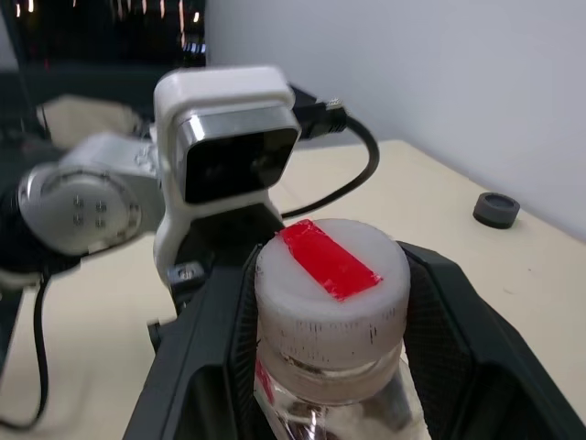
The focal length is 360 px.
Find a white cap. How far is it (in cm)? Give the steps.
Pixel: (330, 292)
Edges: (256, 294), (407, 294)
Apparent size = 407 - 256 = 151 px
Actual size ~ 3.4 cm
Depth = focal length * actual size / apparent size = 360 * 3.4 / 151 = 8.1 cm
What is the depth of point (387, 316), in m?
0.076
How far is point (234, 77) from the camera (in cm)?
11.4
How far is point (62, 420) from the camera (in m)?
0.265
